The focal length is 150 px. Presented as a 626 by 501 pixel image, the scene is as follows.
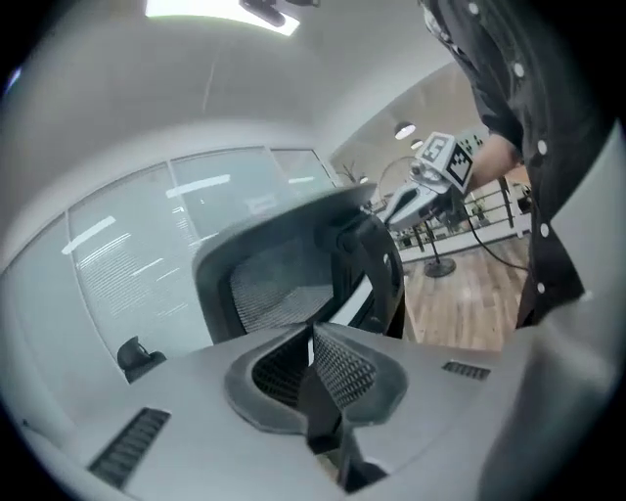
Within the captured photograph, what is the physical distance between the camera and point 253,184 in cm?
133.0

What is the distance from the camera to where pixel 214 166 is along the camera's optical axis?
1.10m

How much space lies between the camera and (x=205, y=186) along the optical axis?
103.5cm

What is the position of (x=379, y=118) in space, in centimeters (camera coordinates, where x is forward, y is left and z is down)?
(167.5, -99.1, -198.7)

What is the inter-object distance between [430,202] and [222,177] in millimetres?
1502

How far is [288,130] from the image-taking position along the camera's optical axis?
1.83m

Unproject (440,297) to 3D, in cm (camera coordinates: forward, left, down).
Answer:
(105.2, -114.6, 42.9)

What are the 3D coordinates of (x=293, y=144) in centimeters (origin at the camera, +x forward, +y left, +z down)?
(184.7, 27.8, -152.9)

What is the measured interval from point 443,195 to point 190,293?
1.33m

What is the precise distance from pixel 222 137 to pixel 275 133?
76.0 centimetres

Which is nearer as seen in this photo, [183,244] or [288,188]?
[183,244]

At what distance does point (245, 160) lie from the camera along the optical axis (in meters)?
1.31

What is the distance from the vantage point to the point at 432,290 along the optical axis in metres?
1.20

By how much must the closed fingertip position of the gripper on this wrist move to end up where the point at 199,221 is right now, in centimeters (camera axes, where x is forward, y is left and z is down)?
(86.1, 89.7, -27.8)

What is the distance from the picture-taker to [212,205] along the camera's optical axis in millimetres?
1057

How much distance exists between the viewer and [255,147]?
1.41m

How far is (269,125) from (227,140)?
2.443ft

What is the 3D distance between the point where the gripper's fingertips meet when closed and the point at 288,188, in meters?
1.69

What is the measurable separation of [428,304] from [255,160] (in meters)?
2.23

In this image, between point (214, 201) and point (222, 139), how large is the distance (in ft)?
2.56

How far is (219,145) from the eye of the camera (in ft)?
3.82
